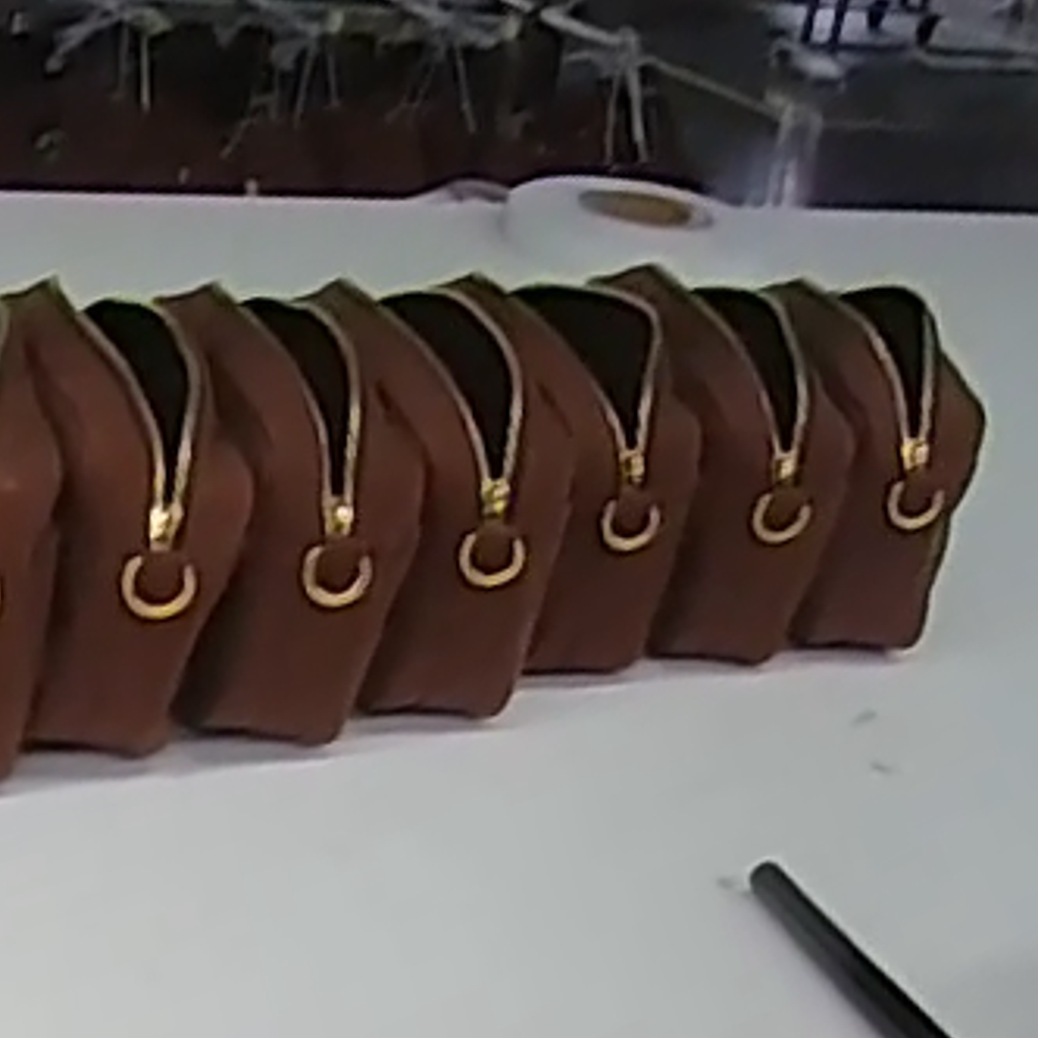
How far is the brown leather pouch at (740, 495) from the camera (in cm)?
77.0
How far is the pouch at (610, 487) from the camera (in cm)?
74.7
